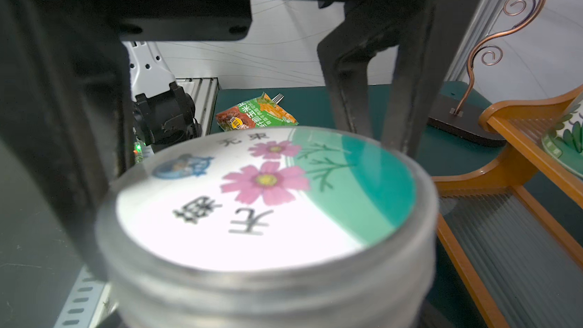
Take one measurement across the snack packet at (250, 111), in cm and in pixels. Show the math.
Physical size ≈ 16.0 cm
Edge pixels: (216, 114), (283, 109)
Size in pixels = √((283 - 216)² + (114 - 109)²) = 67 px
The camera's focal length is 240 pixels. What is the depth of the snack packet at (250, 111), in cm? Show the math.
Depth = focal length · physical size / size in pixels = 240 · 16.0 / 67 = 57.3 cm
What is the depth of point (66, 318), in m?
0.28
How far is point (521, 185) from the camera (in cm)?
39.9
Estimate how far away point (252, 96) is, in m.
0.67
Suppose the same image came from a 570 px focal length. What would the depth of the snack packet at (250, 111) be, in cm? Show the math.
Depth = focal length · physical size / size in pixels = 570 · 16.0 / 67 = 136.1 cm
